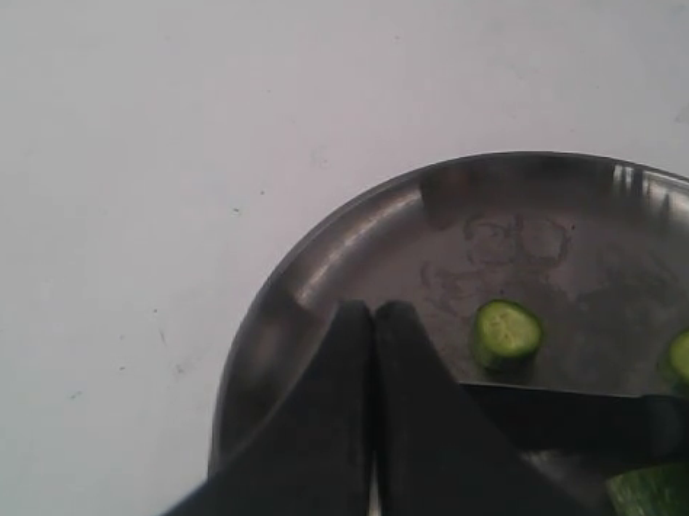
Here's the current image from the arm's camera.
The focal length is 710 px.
Input: To grasp the cucumber stub at pixel (506, 329), what opening width is needed?
Output: Roughly 2.4 cm
Input: how far away is the plate at pixel (625, 253) from the cucumber stub at pixel (506, 329)
Output: Roughly 7.2 cm
Input: In this picture, how far from the camera is the plate at pixel (625, 253)?
Output: Roughly 30.1 cm
Input: For this image, determine the depth of the cucumber stub at pixel (506, 329).
Output: Roughly 26.3 cm
